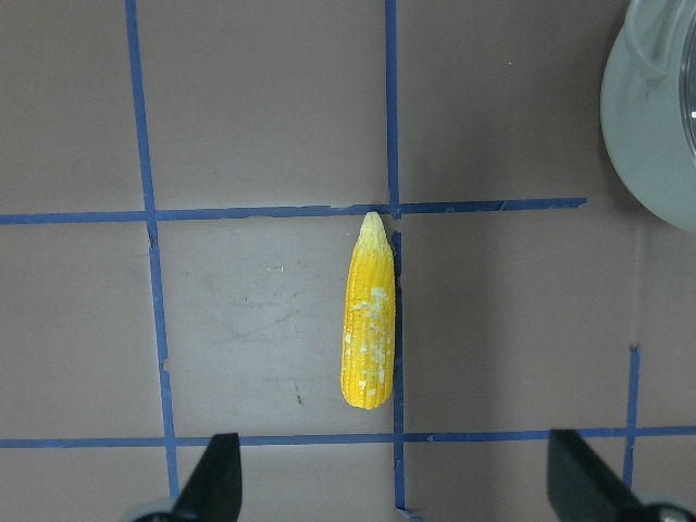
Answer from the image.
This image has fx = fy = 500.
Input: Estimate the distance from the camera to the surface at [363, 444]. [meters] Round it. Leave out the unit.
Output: 0.53
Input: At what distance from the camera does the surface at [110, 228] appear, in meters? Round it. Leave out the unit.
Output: 0.50
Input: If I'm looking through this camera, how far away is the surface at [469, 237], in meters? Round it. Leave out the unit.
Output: 0.49
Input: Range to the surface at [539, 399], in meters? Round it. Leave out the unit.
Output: 0.52
